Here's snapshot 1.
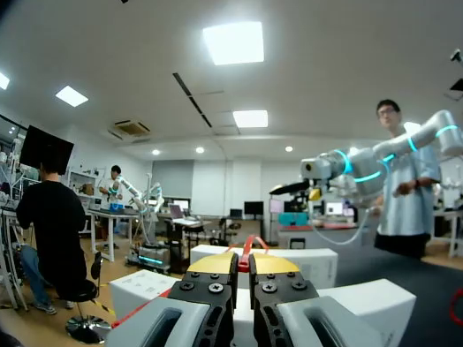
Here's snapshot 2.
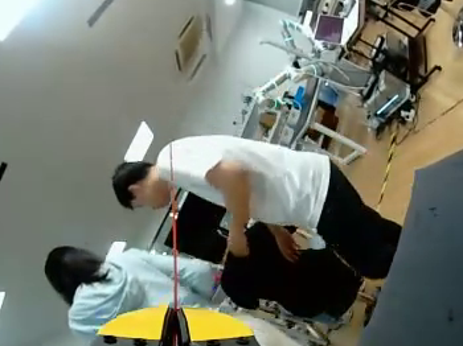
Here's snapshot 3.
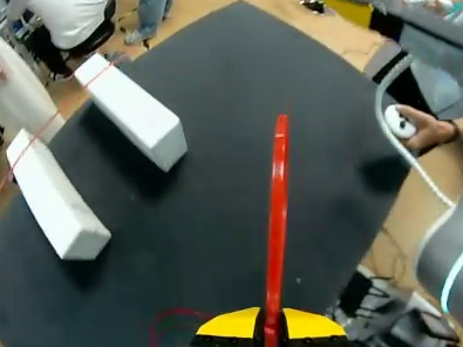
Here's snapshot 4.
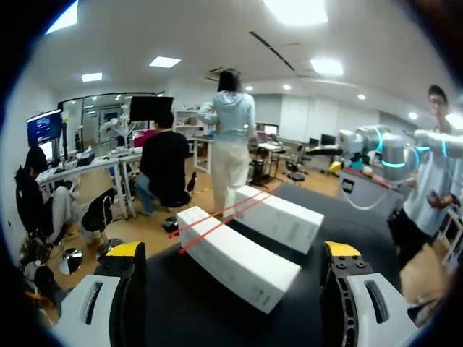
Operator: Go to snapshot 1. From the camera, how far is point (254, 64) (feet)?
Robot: roughly 6.6 ft
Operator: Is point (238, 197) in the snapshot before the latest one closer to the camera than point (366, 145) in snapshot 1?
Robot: yes
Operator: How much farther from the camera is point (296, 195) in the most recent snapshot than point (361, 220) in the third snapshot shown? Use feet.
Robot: 1.0 ft
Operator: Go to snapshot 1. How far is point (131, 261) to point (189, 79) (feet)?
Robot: roughly 9.0 ft
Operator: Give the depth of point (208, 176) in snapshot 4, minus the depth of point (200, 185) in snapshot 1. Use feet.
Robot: -7.4 ft
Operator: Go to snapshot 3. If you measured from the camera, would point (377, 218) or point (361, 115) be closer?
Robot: point (377, 218)
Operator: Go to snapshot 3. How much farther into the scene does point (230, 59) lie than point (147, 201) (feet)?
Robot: roughly 0.4 ft
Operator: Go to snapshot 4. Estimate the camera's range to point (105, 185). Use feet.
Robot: roughly 7.1 ft
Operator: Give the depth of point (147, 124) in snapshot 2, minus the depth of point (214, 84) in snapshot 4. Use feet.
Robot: -3.3 ft
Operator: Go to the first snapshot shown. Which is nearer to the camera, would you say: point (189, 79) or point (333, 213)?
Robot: point (189, 79)
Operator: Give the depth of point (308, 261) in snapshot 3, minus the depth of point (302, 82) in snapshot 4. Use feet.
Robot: -9.1 ft
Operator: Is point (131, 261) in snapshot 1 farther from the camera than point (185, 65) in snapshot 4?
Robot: no
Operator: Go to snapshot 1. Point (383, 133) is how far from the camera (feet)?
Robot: roughly 11.1 ft
